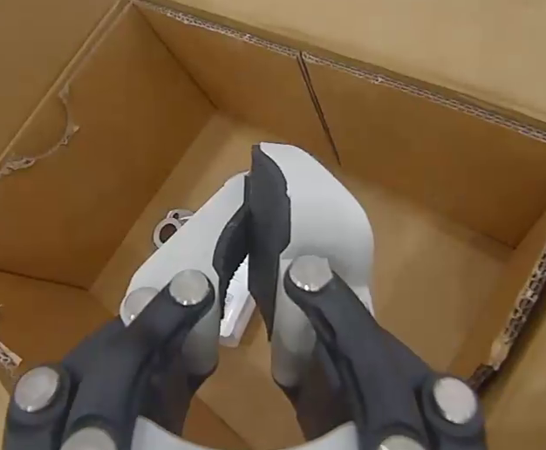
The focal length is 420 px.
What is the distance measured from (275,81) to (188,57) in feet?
0.318

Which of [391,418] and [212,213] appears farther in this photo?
[212,213]

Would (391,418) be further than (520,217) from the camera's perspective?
No

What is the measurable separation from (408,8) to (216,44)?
5.25 inches

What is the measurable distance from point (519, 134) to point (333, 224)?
0.404ft

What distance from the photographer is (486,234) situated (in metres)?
0.304

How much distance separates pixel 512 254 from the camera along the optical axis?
29.5cm

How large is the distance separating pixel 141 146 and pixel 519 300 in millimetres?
309

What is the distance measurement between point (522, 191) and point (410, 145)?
64 mm

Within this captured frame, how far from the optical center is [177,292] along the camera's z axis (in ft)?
0.285

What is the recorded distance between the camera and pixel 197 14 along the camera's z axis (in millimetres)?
262

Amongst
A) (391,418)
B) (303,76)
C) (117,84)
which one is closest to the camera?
(391,418)

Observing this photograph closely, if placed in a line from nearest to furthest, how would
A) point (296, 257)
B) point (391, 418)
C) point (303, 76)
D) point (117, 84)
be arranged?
1. point (391, 418)
2. point (296, 257)
3. point (303, 76)
4. point (117, 84)

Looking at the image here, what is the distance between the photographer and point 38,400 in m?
0.069

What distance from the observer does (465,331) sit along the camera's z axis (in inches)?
11.66

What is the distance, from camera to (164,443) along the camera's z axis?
64 millimetres

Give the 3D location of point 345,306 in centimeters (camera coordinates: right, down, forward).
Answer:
(1.4, 1.6, 8.4)

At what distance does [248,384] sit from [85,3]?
0.304 meters

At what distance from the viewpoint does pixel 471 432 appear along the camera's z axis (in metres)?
0.070

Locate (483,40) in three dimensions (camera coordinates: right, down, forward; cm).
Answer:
(9.0, -7.9, 17.2)

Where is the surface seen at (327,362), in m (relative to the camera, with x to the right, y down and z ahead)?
(0.010, 0.026, 0.082)

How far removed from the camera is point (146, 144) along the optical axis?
1.212ft

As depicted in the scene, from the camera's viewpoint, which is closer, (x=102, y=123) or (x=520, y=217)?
(x=520, y=217)
